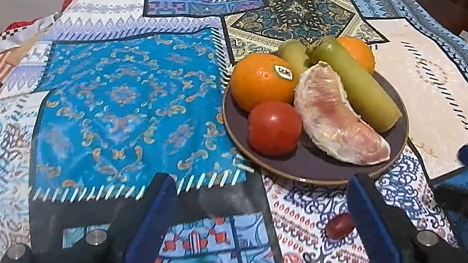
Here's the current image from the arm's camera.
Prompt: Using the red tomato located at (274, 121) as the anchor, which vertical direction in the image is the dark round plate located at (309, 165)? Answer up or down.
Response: Down

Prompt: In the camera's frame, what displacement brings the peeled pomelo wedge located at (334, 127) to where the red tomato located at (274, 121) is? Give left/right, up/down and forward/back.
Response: Left by 5.2 centimeters, up by 0.7 centimeters, back by 1.0 centimeters

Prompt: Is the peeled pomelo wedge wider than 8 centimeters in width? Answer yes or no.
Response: No

